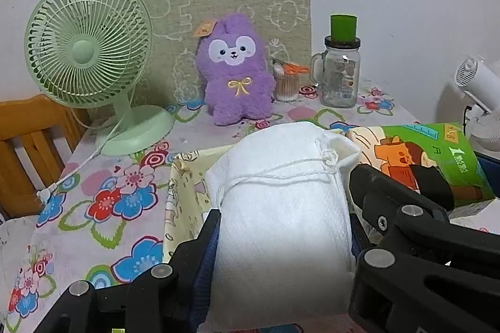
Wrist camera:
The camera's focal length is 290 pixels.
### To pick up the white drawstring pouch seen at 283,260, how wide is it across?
roughly 4.7 cm

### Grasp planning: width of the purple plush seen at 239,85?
roughly 12.3 cm

